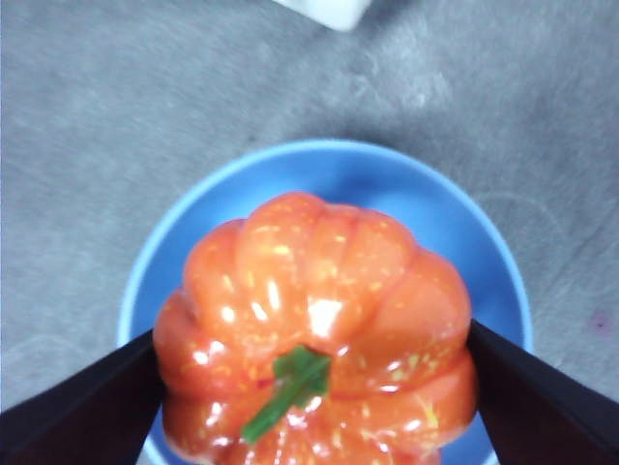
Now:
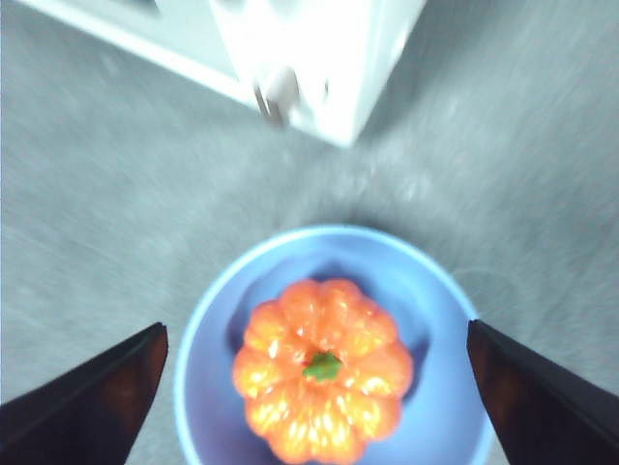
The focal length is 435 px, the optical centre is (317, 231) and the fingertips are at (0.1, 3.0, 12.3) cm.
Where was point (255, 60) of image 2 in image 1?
out of view
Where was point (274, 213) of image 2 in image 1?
[248, 122]
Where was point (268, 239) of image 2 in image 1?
[241, 157]
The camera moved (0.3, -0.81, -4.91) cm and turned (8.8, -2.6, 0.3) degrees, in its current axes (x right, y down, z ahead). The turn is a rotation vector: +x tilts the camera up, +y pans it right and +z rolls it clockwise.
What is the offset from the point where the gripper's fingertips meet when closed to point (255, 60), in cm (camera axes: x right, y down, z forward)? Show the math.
In image 1: out of view, so can't triangulate
Depth ~ 18.1 cm
Right of the camera = (x - centre x) * depth / focal length = (255 - 317) * 18.1 / 435 = -2.6 cm
Down from the camera = (y - centre y) * depth / focal length = (60 - 231) * 18.1 / 435 = -7.1 cm
Offset = (right, down, depth) - fingertips = (-2.6, -7.1, 18.1) - (0.1, 3.0, 12.3) = (-2.7, -10.1, 5.8) cm
Would the fingertips close on that exact spot? no
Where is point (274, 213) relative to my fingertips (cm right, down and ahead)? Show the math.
In image 1: (248, 122)
Lens distortion: small
Without the rotation = (248, 122) rotated by (-8.8, 2.6, -0.3) degrees = (269, 192)
Parallax in y = 192 - 213 = -21 px
Pixels from centre = 192 - 231 = -39 px
Depth = (focal length * move down - pixels from centre * move ahead) / parallax = (435 * (-0.81) - (-39) * (-4.91)) / (-21) = (-352.35 - 191.49) / (-21) = -543.84 / (-21) = 25.9 cm
Right of the camera = (x - centre x) * depth / focal length = (274 - 317) * 25.9 / 435 = -2.6 cm
Down from the camera = (y - centre y) * depth / focal length = (213 - 231) * 25.9 / 435 = -1.1 cm
Offset = (right, down, depth) - fingertips = (-2.6, -1.1, 25.9) - (0.1, 3.0, 12.3) = (-2.7, -4.1, 13.6) cm
Would the fingertips close on that exact spot? no
